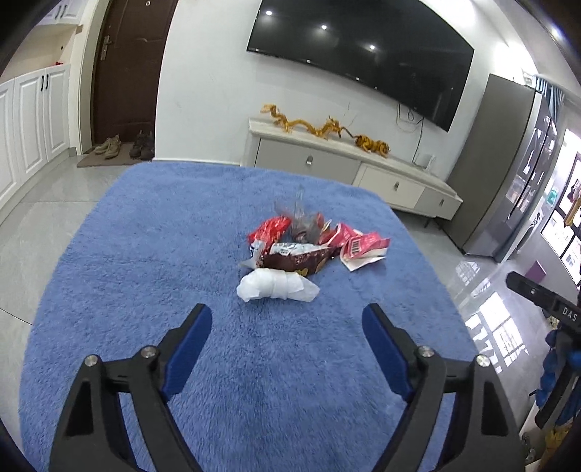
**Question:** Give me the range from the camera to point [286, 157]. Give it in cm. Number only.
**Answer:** 107.6

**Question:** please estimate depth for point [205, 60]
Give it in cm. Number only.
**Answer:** 85.7

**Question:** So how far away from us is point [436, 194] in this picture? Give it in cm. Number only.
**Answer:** 142.3

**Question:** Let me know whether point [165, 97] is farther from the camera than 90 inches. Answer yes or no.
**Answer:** No.

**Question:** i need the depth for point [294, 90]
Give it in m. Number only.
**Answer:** 1.085

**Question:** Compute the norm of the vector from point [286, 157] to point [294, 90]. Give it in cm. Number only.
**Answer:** 45.9

